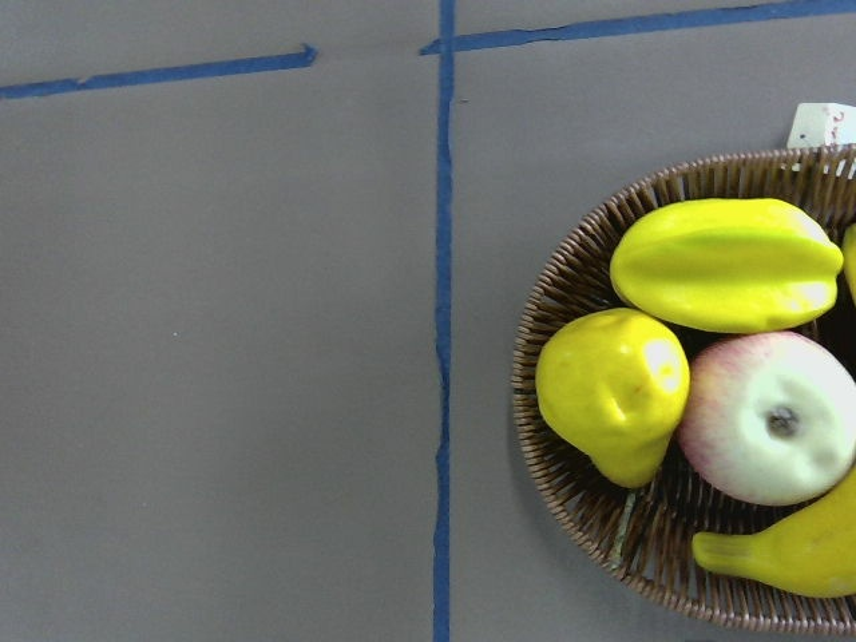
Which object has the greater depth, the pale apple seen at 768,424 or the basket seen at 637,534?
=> the basket
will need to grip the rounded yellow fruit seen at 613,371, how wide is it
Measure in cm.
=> 7.0 centimetres
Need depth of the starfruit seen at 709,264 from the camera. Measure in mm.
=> 284 millimetres
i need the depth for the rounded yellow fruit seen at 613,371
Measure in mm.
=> 276 millimetres
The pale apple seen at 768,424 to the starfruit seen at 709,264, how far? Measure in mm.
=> 75 millimetres
